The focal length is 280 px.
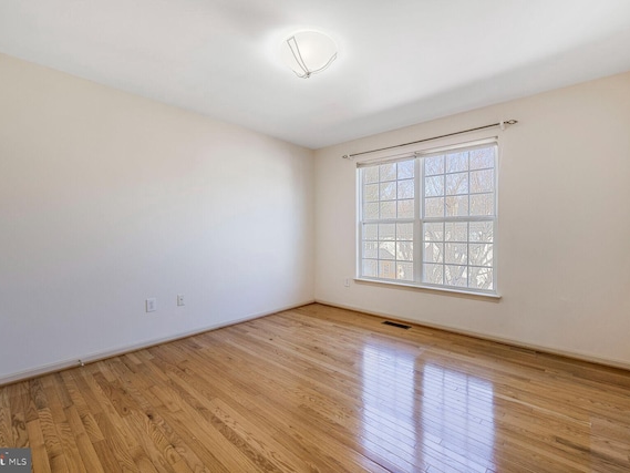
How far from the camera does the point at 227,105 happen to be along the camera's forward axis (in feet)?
9.60

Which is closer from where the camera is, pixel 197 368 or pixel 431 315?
pixel 197 368

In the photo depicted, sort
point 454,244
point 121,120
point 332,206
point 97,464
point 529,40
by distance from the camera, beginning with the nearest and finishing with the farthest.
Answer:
1. point 97,464
2. point 529,40
3. point 121,120
4. point 454,244
5. point 332,206

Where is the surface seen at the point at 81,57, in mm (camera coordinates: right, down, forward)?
(-1753, -1343, 2077)

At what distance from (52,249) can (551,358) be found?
4344 millimetres

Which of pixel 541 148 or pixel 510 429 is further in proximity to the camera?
pixel 541 148

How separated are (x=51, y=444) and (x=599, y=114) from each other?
176 inches

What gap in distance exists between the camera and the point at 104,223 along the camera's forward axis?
2.48m

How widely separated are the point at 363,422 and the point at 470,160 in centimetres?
282

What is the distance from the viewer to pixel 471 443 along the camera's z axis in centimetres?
152

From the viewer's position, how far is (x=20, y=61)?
2.09 m

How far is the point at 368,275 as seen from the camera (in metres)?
4.03

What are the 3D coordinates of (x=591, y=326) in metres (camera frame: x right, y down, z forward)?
(2.40, 0.78, 2.51)

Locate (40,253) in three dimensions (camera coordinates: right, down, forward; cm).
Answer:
(-216, 13, 217)

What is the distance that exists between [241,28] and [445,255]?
2966 mm

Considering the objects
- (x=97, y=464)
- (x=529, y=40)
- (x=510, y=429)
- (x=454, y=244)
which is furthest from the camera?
(x=454, y=244)

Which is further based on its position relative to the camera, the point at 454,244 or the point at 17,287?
the point at 454,244

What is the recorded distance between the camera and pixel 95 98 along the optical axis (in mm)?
2429

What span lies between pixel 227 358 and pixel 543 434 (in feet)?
7.38

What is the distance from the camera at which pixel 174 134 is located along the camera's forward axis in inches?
115

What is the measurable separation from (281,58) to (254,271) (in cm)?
247

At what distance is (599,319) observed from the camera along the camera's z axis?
248 cm

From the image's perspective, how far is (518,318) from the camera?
2.84 meters
